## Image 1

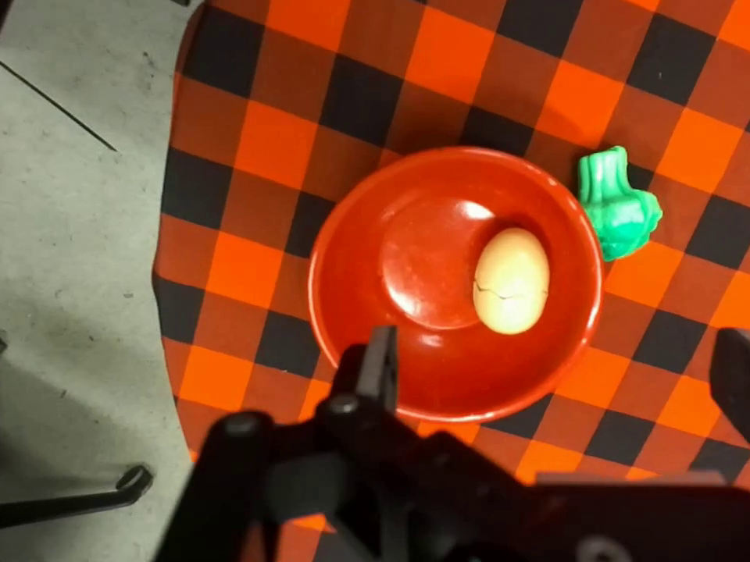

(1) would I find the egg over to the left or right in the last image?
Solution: right
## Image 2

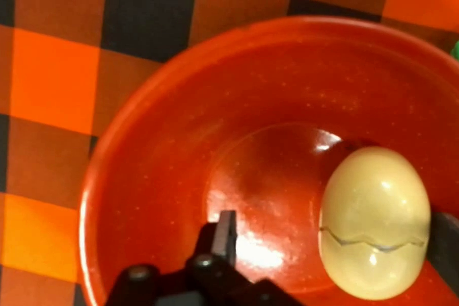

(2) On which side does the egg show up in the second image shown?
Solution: right
